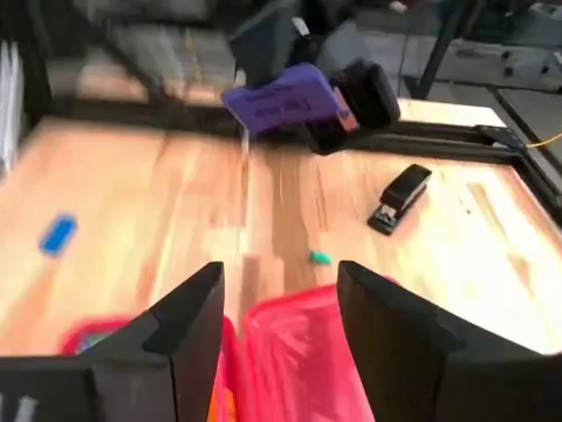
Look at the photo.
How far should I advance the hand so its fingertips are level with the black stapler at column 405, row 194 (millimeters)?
322 millimeters
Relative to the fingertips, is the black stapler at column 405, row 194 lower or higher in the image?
Higher
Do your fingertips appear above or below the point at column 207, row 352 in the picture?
Above
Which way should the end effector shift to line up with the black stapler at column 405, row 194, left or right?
Right
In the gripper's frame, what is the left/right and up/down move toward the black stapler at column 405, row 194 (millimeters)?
169 millimeters right, 79 millimeters down
